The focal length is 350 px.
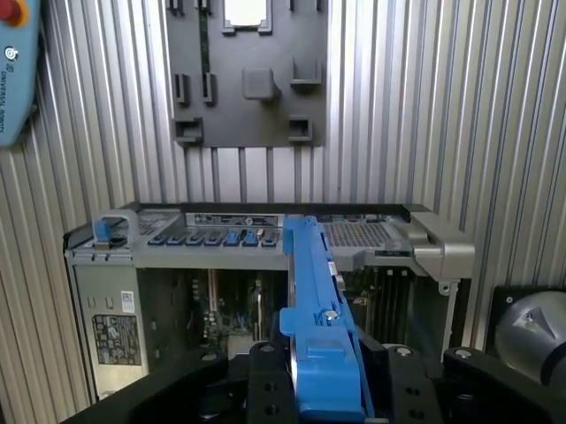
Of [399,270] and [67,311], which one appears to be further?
[67,311]

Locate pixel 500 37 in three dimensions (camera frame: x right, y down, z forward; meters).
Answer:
(0.283, -0.234, 0.450)

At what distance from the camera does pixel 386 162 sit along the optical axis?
0.487 metres

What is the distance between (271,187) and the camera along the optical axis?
0.499 meters

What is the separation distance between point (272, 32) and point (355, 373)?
1.477ft

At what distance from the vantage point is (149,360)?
0.393m

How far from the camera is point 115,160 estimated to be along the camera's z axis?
49.4 centimetres

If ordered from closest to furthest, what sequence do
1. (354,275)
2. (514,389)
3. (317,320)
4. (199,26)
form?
(514,389)
(317,320)
(199,26)
(354,275)

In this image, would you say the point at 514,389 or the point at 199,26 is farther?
the point at 199,26

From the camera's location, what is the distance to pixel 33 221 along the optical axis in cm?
52.0

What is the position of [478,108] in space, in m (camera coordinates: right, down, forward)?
(0.264, -0.147, 0.469)

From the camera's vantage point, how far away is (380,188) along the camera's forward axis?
1.621 feet

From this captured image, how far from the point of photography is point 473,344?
556 mm

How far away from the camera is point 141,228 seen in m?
0.424

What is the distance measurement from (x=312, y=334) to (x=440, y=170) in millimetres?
440

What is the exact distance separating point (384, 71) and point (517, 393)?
0.450 meters

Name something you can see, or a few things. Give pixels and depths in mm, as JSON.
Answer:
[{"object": "disk", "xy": [318, 291], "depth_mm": 149}, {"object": "grey fixture plate", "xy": [247, 79], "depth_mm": 335}]

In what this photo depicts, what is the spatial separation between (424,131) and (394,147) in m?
0.045
